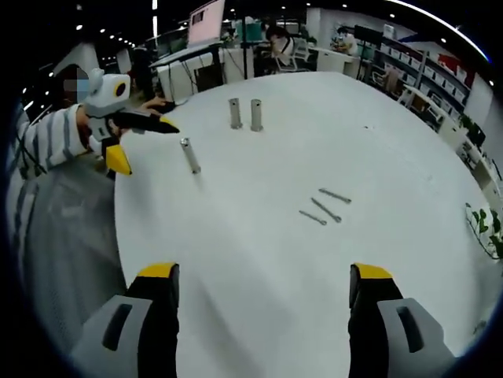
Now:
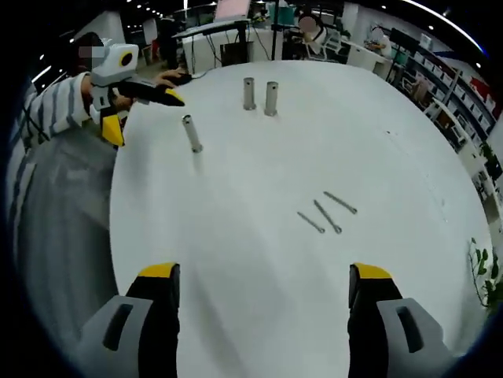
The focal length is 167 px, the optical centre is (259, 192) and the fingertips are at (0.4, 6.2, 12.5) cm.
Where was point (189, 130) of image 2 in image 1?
[188, 152]
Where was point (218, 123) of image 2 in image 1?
[211, 144]
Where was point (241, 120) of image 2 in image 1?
[231, 138]
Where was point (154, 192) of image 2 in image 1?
[160, 215]
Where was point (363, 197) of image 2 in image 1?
[354, 187]
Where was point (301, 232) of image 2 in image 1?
[305, 227]
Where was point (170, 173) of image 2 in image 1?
[174, 195]
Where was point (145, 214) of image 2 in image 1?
[154, 236]
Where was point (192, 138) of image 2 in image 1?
[190, 161]
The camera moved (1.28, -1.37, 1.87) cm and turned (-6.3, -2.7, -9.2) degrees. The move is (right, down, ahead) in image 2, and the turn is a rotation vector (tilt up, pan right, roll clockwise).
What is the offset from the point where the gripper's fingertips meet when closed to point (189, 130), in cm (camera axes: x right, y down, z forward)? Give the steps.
Same point in image 1: (188, 152)
Lens distortion: significant, but it mostly cancels in the depth
Corrected for the turn = (188, 152) rotated by (6.3, 2.7, 9.2) degrees = (204, 122)
Shift in x = 204 - 189 = 15 px
Pixels from centre = 204 - 259 = -55 px
Depth = (focal length × move right - pixels from centre × move ahead) / shift = (167 × 1.28 - (-55) × 1.87) / 15 = (213.76 - (-102.85)) / 15 = 316.61 / 15 = 21.1 cm
Right of the camera ≈ -10.0 cm
Down from the camera ≈ -8.9 cm
Offset = (right, down, depth) - fingertips = (-10.0, -8.9, 21.1) - (0.4, 6.2, 12.5) = (-10.4, -15.1, 8.6) cm
Between the fingers? no
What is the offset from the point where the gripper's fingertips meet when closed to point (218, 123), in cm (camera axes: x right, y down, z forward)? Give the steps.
Same point in image 1: (211, 144)
Lens distortion: small
Corrected for the turn = (211, 144) rotated by (6.3, 2.7, 9.2) degrees = (228, 117)
Shift in x = 228 - 218 = 10 px
Pixels from centre = 228 - 259 = -31 px
Depth = (focal length × move right - pixels from centre × move ahead) / shift = (167 × 1.28 - (-31) × 1.87) / 10 = (213.76 - (-57.97)) / 10 = 271.73 / 10 = 27.2 cm
Right of the camera ≈ -7.4 cm
Down from the camera ≈ -12.3 cm
Offset = (right, down, depth) - fingertips = (-7.4, -12.3, 27.2) - (0.4, 6.2, 12.5) = (-7.8, -18.5, 14.7) cm
Between the fingers? no
